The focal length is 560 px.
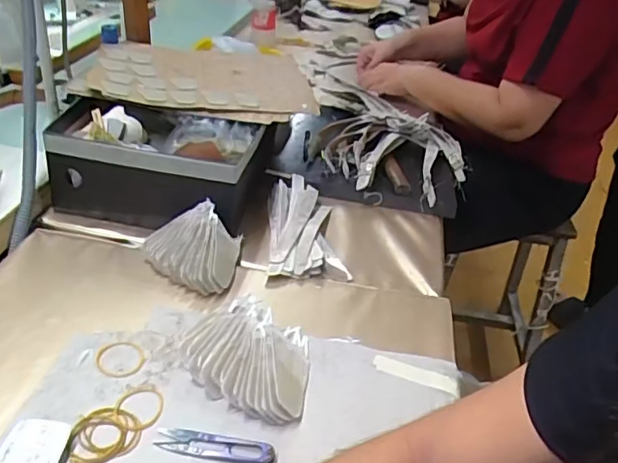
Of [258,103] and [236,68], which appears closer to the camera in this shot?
[258,103]

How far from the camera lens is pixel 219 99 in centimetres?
77.3

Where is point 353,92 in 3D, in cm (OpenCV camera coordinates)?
(8.3, -25.9, 104.3)

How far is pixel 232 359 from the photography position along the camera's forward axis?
1.734 feet

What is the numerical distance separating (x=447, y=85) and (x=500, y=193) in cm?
23.8

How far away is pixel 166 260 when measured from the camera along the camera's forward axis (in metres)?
0.642

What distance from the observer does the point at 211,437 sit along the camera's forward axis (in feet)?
1.590

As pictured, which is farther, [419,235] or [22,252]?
[419,235]

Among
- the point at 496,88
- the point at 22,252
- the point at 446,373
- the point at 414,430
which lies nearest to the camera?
the point at 414,430

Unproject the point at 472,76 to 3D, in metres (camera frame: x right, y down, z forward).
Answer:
(0.329, -0.312, 1.129)

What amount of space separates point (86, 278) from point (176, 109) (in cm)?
26.5

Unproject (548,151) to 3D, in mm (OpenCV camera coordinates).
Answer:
(458, -153, 1074)

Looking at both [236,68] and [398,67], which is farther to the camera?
[398,67]

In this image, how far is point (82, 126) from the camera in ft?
2.305

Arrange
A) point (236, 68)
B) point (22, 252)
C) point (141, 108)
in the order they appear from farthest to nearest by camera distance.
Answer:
1. point (236, 68)
2. point (141, 108)
3. point (22, 252)

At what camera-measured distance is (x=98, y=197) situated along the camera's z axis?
0.709 m

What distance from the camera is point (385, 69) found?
3.804 ft

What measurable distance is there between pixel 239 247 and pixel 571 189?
796 mm

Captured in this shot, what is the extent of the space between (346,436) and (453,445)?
182 millimetres

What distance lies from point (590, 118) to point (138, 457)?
993 millimetres

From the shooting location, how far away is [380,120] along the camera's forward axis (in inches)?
36.26

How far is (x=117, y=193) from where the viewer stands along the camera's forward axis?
0.699 metres

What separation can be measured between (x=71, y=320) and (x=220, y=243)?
0.590 feet
